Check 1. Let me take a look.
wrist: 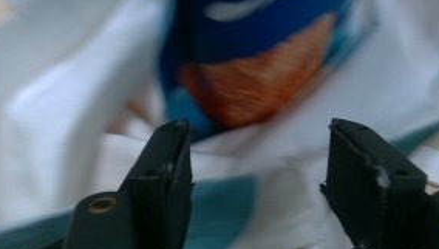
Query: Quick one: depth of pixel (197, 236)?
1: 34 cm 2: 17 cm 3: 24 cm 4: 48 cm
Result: 2: 17 cm
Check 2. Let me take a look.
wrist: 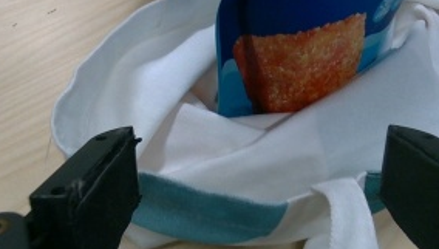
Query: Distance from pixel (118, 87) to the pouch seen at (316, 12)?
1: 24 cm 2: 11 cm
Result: 2: 11 cm
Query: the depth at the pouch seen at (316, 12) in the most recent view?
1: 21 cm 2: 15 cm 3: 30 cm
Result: 2: 15 cm
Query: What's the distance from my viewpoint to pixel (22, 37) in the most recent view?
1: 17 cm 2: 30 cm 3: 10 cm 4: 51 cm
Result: 2: 30 cm
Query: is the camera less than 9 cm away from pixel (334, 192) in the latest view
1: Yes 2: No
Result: 2: No
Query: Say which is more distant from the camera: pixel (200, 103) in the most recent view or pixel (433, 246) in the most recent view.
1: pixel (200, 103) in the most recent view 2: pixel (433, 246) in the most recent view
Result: 1: pixel (200, 103) in the most recent view
